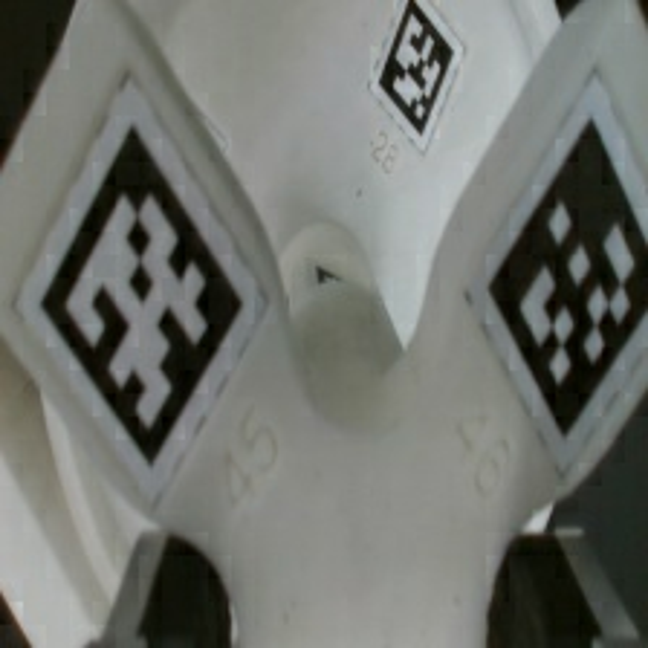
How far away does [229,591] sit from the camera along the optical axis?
7.4cm

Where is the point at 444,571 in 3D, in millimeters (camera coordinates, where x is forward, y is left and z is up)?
(73, -19, -23)

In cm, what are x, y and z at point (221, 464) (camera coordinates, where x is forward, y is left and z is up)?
(6.9, 1.6, -1.2)

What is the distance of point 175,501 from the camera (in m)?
0.069

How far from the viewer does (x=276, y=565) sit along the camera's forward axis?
73mm

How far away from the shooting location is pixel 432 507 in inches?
2.81

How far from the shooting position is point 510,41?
173mm

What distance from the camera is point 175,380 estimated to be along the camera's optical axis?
2.54 inches

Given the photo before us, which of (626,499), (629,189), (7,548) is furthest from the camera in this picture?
(626,499)

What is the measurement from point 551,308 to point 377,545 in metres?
0.033

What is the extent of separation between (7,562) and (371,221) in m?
0.149

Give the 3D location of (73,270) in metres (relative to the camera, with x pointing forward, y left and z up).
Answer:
(0.060, 0.033, 0.004)

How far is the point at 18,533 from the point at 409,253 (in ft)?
0.505

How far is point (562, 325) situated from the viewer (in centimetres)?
6.5

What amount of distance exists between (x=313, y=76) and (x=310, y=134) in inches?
0.46

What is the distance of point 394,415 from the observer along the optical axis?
0.071 meters

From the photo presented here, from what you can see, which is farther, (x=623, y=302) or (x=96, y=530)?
(x=96, y=530)

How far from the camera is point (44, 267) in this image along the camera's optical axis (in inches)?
2.35

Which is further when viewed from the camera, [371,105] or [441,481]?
[371,105]

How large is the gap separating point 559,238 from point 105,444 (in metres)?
0.065

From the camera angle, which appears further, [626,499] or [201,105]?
[626,499]

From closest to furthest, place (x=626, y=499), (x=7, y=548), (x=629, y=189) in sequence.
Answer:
(x=629, y=189) < (x=7, y=548) < (x=626, y=499)
